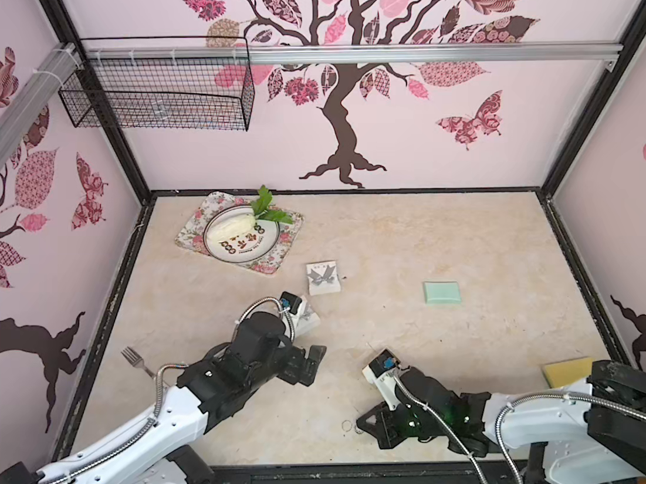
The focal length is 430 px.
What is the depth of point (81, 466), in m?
0.445
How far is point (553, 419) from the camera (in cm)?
51.6
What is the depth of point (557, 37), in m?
0.952
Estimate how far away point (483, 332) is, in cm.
94.9
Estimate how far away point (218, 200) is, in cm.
120.8
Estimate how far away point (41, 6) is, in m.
0.827
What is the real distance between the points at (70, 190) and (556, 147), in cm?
120.8
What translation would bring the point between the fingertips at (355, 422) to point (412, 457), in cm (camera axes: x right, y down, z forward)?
10.4, 5.5, -2.3
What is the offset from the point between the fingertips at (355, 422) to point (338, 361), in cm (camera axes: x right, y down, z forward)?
-3.1, -8.9, 9.6
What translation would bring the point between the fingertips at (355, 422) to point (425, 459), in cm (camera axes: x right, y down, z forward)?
12.9, 5.7, -2.5
